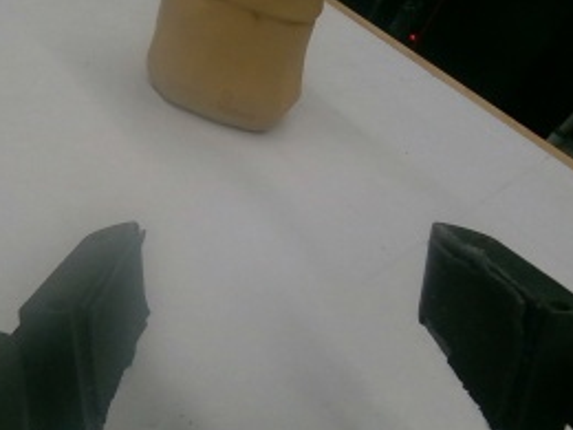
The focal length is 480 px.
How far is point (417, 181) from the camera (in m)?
0.275
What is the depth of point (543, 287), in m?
0.074
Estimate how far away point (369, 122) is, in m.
0.311
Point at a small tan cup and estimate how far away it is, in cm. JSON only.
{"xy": [234, 23], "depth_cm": 21.1}
